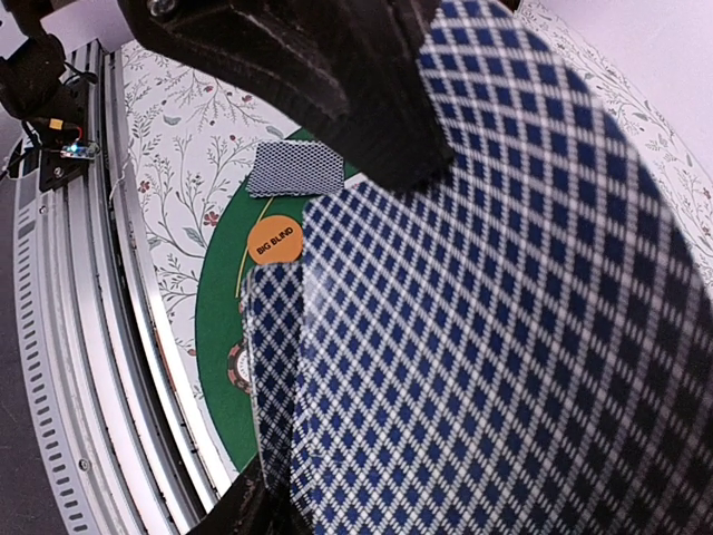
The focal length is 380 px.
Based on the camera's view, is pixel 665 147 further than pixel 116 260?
Yes

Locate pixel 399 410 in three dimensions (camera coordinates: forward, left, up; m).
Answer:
(0.058, -0.007, -0.023)

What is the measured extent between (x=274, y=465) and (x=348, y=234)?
49 millimetres

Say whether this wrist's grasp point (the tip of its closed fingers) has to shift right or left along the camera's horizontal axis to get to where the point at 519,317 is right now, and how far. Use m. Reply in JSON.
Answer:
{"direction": "right", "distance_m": 0.020}

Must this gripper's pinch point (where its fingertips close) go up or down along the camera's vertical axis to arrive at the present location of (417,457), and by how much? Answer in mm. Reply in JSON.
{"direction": "up", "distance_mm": 22}

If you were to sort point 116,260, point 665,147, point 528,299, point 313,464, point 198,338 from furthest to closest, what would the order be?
1. point 665,147
2. point 116,260
3. point 198,338
4. point 313,464
5. point 528,299

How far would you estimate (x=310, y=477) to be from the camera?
0.219ft

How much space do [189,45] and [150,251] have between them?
29.6 centimetres

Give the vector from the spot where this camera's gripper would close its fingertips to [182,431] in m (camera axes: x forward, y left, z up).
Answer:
(0.170, 0.143, -0.082)

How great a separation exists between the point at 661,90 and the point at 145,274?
0.719 metres

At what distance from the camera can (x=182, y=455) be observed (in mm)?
255

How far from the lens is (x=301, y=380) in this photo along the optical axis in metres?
0.070

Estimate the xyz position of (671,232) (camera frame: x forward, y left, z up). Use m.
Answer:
(0.029, -0.031, 0.003)

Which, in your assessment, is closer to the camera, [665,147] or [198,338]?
[198,338]

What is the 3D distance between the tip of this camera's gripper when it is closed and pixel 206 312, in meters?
0.233

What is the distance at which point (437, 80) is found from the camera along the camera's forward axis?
46 mm

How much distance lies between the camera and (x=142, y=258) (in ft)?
1.016

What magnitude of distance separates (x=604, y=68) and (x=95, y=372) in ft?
2.501

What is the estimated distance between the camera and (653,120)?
419 mm

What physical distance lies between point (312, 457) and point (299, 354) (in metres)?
0.021

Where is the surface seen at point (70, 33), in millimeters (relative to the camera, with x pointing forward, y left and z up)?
(417, 474, 380)

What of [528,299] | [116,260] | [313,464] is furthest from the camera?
[116,260]

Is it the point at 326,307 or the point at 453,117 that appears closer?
the point at 453,117

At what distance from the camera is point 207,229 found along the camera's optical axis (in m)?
0.321

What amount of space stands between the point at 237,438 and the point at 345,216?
0.810ft

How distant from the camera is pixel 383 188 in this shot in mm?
63

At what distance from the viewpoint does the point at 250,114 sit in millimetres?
376
